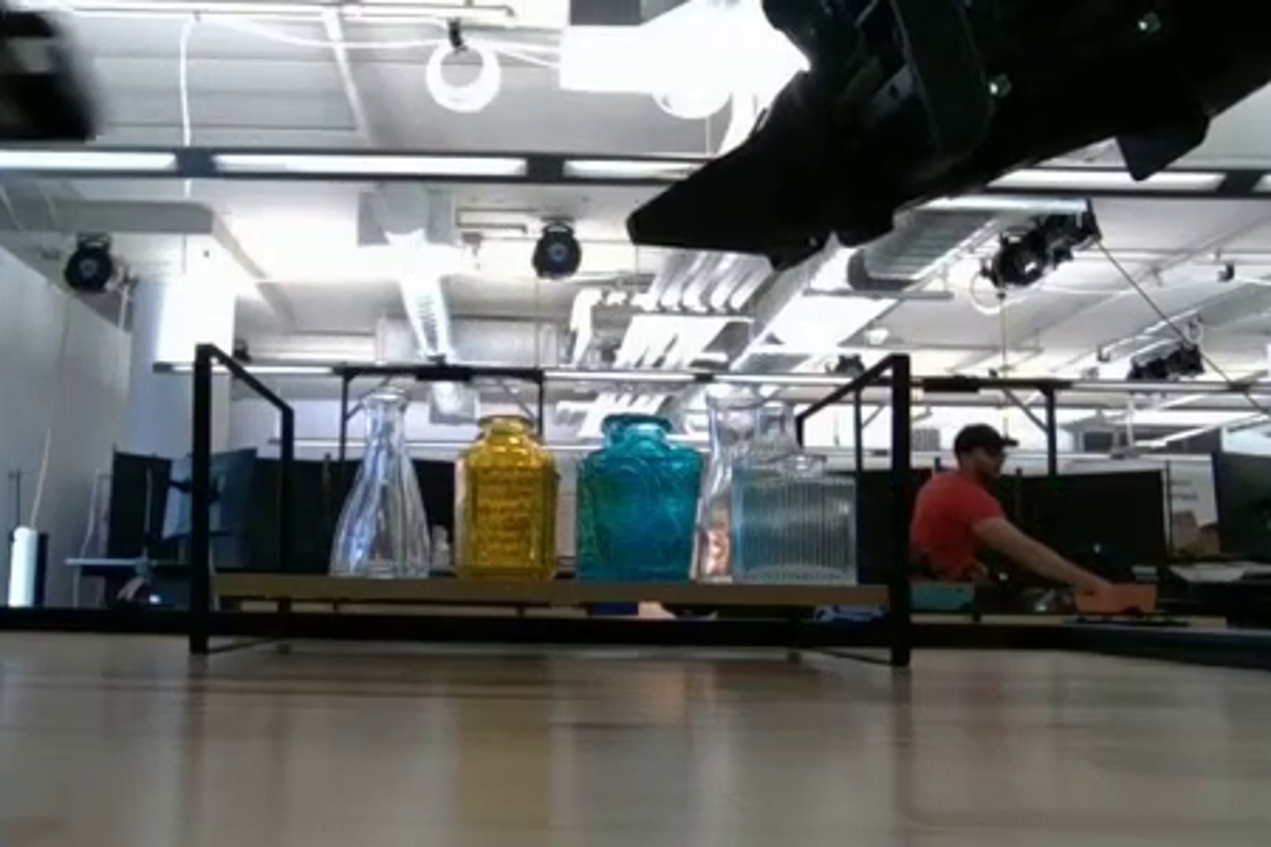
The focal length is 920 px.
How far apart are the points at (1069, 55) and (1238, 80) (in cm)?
8.5
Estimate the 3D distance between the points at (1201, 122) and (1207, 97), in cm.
1.5
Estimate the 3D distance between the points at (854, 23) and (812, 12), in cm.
7.7
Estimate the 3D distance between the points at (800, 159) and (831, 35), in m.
0.06
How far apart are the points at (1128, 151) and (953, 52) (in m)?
0.16
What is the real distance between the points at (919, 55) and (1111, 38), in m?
0.12
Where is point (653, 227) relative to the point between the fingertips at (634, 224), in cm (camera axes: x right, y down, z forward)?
0.7, 0.3, -0.5
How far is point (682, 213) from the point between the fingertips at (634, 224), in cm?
2.0
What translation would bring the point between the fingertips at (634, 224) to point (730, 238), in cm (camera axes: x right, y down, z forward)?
3.9, 0.4, 0.4
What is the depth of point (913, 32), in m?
0.27
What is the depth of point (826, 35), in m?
0.36
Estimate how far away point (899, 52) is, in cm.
27.7
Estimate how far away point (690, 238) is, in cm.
36.6
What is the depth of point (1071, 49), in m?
0.34
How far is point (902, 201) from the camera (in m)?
0.35
